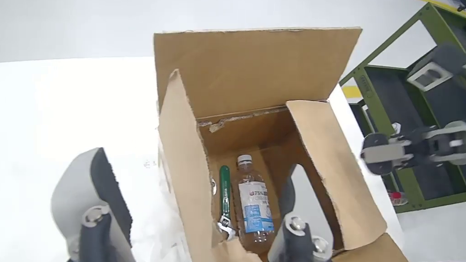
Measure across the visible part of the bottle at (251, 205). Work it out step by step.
Actual size ≈ 18.9 cm
Endpoints: (244, 154), (259, 253)
Apparent size = sqrt((259 - 244)^2 + (253 - 154)^2) = 100 px
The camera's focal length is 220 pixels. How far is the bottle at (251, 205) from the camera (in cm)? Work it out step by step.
Depth = focal length * actual size / apparent size = 220 * 18.9 / 100 = 41.6 cm
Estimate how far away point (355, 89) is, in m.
1.53
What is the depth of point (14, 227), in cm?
35.9
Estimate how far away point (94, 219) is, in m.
0.08
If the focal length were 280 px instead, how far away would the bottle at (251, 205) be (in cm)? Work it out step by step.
Depth = focal length * actual size / apparent size = 280 * 18.9 / 100 = 52.9 cm
